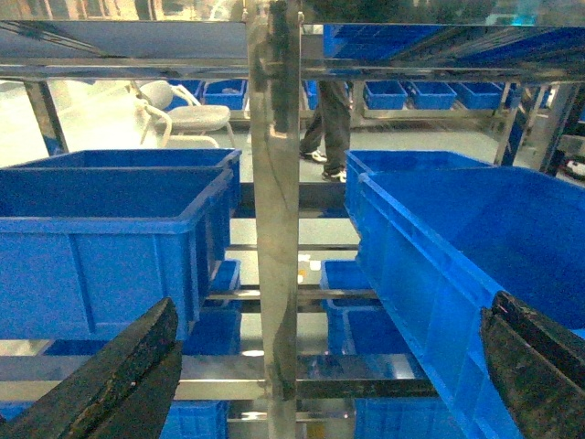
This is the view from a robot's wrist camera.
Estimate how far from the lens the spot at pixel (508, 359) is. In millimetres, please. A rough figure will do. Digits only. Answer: 90
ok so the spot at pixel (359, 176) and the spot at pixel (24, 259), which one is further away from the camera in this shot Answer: spot at pixel (359, 176)
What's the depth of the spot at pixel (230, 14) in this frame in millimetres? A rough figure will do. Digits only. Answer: 246
